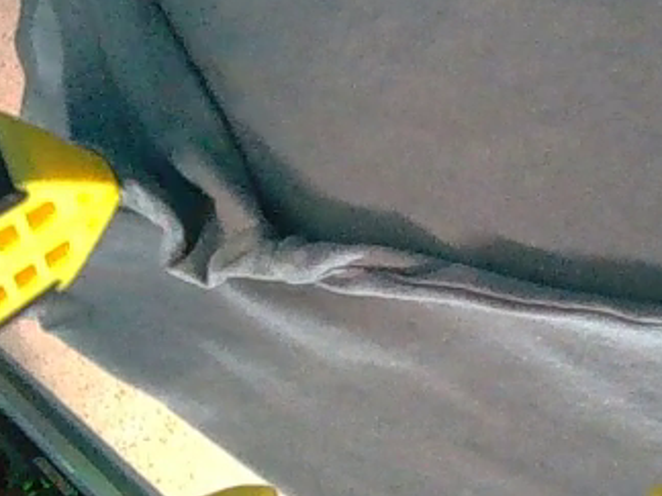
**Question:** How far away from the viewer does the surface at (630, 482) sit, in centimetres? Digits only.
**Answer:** 19.8

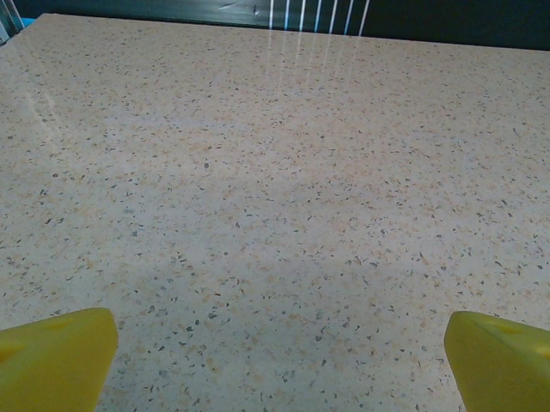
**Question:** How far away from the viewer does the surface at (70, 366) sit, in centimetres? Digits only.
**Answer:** 7.5

